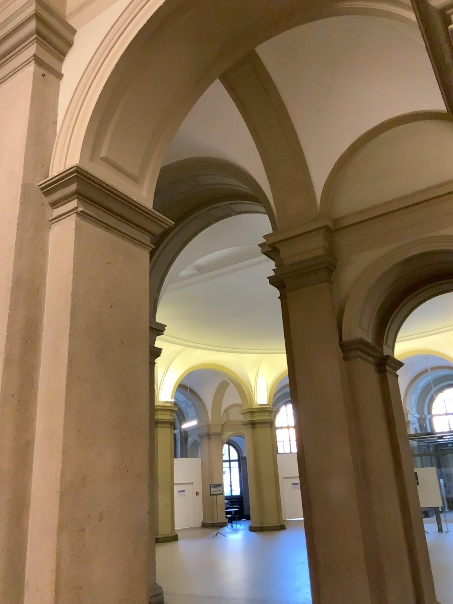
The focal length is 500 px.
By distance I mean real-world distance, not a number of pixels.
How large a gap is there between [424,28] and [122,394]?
1973 millimetres

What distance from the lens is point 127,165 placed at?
2.83m

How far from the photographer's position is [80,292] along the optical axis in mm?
2383

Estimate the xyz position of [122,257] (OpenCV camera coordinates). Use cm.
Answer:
(-55, -21, 268)

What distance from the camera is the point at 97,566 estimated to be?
207 cm

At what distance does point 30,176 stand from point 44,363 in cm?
97

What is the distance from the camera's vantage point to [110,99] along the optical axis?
2.68 m

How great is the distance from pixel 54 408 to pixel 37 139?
1.42m

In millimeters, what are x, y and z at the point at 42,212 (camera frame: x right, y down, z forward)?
(-902, -410, 2473)

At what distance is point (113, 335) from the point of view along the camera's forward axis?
2490 millimetres

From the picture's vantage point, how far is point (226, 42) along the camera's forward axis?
2.80 m

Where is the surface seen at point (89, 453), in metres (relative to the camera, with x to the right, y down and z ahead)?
(-0.59, 0.69, 2.19)

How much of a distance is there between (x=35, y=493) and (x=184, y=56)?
7.62ft

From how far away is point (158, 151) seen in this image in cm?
297

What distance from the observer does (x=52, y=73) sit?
9.06 ft

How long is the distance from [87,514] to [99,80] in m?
2.09

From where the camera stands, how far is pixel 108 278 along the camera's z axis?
8.36 ft
